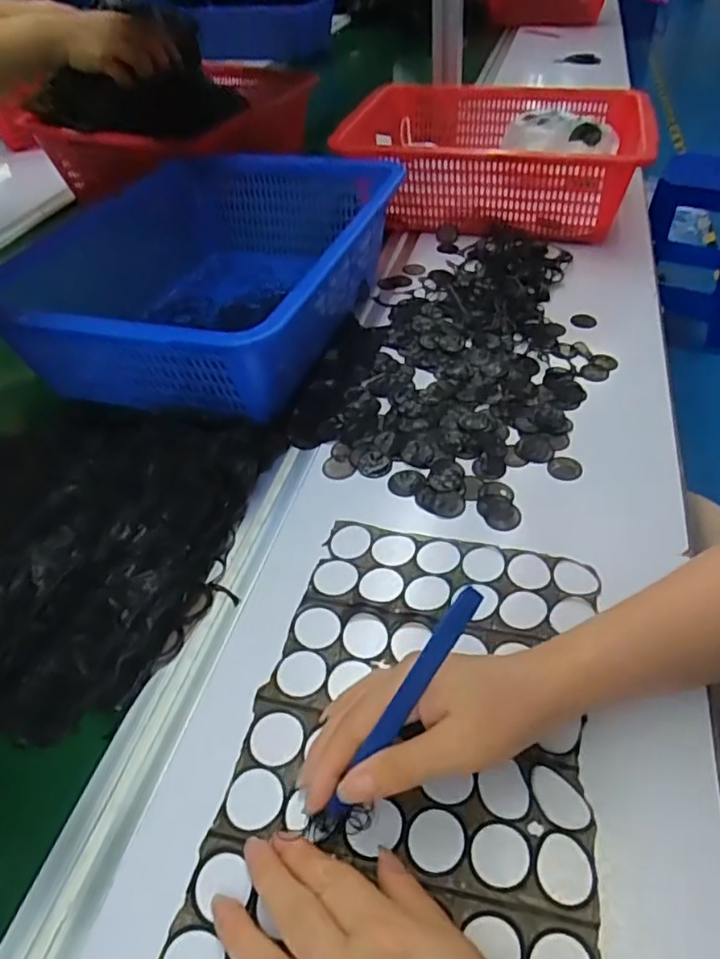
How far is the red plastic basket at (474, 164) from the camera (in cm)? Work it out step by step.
Opposite edges: (328, 147), (657, 156)
True size ≈ 45.3 cm
Size in the image = √((657 − 328)² + (156 − 147)²) = 329 px
Focal length ≈ 640 px
Depth = focal length × true size ÷ size in the image = 640 × 45.3 ÷ 329 = 88.1 cm
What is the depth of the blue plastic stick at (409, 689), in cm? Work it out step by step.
Opposite edges: (476, 589), (329, 818)
True size ≈ 12.9 cm
Size in the image = √((476 − 329)² + (818 − 589)²) = 272 px
Depth = focal length × true size ÷ size in the image = 640 × 12.9 ÷ 272 = 30.4 cm
